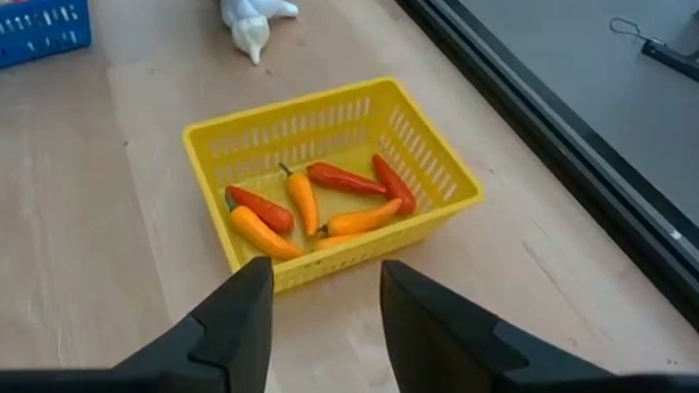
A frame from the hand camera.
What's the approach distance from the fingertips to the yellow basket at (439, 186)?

Estimated 176 mm.

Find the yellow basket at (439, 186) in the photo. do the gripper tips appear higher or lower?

In the photo, the gripper tips appear lower than the yellow basket at (439, 186).

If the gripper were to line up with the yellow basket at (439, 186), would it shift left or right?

Looks like right.

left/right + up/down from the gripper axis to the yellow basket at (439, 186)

Shift 87 mm to the right and 37 mm down.

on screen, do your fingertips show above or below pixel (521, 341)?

In the photo, the fingertips are above pixel (521, 341).

